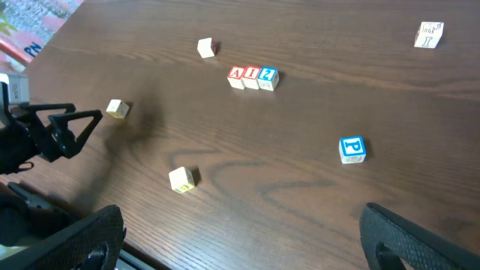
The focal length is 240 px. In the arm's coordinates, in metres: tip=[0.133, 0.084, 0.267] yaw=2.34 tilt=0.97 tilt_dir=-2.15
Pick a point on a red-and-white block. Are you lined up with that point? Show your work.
Red-and-white block: at (235, 74)
Going straight down, the gripper lands at: (299, 255)
Offset right in the picture ≈ -0.084 m
Offset up in the picture ≈ 0.311 m
Picture right, in the arm's axes = (cos(yaw), sin(yaw)) = (cos(2.34), sin(2.34)) = (-0.696, 0.718)
Picture up, in the arm's axes = (-sin(yaw), cos(yaw)) = (-0.718, -0.696)
Move = offset right * picture right + offset up * picture up = -0.084 * (-0.696, 0.718) + 0.311 * (-0.718, -0.696) = (-0.165, -0.277) m
Target = tip + move = (0.133, 0.084) + (-0.165, -0.277) = (-0.032, -0.193) m
Distance to move = sqrt((-0.165)^2 + (-0.277)^2) = 0.322 m
Lined up (within 0.02 m)? 0.322 >= 0.02, so no
